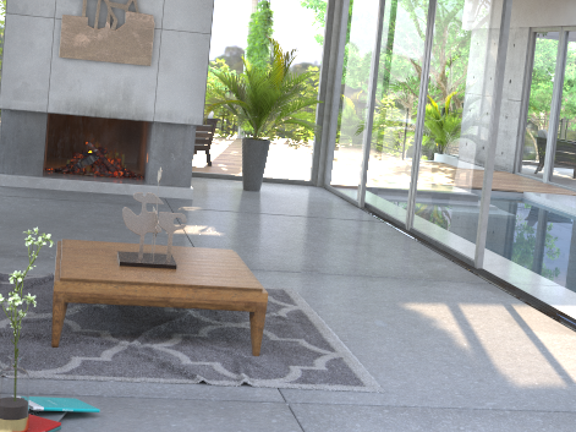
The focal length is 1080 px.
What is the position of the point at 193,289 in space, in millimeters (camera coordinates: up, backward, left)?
(-358, -5355, 462)

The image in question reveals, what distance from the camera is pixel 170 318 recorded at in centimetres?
607

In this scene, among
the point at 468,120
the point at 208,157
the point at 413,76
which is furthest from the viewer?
the point at 208,157

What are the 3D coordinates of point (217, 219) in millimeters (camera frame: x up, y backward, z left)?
(-31, -9995, 652)

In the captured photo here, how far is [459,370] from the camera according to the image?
5.64 m

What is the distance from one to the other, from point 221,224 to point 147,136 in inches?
93.8

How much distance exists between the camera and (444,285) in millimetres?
7884

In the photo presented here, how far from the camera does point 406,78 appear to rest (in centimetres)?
1082

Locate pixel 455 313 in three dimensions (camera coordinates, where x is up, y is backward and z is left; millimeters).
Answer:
(-621, -6973, -1069)

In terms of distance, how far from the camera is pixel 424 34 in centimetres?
1033

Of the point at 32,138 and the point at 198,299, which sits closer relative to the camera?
the point at 198,299

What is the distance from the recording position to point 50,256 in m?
7.54

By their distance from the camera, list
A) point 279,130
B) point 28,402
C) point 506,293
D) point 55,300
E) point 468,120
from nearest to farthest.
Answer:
1. point 28,402
2. point 55,300
3. point 506,293
4. point 468,120
5. point 279,130

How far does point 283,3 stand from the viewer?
13242 mm

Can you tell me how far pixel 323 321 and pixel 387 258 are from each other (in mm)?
2498

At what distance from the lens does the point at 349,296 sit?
718 centimetres

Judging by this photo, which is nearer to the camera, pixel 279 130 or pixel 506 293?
pixel 506 293

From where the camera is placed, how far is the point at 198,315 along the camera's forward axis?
20.4 ft

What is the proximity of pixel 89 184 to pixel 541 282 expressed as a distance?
15.8ft

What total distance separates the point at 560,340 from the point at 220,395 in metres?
2.56

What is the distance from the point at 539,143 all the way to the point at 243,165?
6.86 metres

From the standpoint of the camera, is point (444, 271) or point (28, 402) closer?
point (28, 402)

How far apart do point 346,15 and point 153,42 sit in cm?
304
